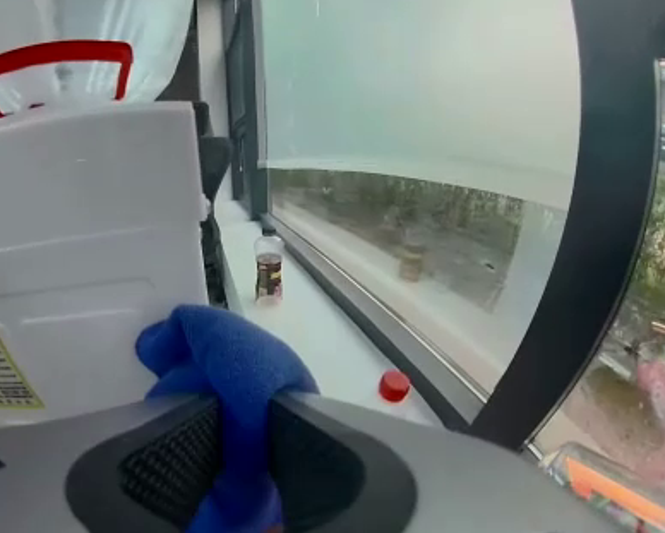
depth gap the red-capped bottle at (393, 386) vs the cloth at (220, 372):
0.184 m
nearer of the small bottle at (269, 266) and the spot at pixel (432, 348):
the spot at pixel (432, 348)
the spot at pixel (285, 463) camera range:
0.084 m
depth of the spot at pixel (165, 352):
0.097 m
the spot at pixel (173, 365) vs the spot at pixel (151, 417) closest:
the spot at pixel (151, 417)
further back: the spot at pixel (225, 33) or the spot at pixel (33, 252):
the spot at pixel (225, 33)
